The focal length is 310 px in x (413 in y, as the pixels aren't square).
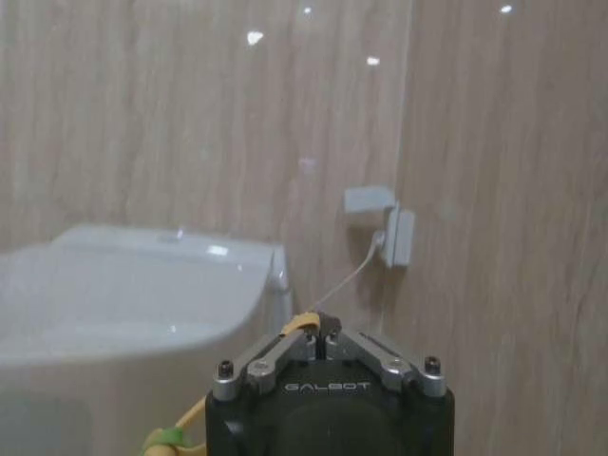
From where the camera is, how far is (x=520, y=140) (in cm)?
32.6

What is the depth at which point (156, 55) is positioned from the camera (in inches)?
29.44

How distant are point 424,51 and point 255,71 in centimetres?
39.1

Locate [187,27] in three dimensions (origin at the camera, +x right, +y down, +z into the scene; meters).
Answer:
(-0.294, -0.375, 0.750)

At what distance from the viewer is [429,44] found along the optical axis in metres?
0.62

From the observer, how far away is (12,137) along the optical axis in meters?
0.71

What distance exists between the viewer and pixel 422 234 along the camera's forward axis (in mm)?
543

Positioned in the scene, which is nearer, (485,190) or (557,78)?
(557,78)

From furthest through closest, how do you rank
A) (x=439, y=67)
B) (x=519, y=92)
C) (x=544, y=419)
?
(x=439, y=67) > (x=519, y=92) > (x=544, y=419)

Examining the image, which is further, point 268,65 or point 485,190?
point 268,65

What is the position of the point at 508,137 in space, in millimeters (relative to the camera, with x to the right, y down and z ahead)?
(226, -80, 346)

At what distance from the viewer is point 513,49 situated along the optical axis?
0.35 metres

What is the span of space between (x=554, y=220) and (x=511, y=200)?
5.9 cm

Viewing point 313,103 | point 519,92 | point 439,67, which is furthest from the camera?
point 313,103

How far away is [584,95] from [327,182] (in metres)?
0.52

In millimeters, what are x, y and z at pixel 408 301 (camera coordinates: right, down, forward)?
(185, 97, 571)

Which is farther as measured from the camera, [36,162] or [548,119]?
[36,162]

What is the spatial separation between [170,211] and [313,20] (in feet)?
1.63

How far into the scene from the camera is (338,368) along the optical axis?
131mm

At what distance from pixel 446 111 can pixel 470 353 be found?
0.974 ft

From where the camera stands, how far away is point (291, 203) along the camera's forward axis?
0.74 m

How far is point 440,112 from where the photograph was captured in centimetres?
53.3
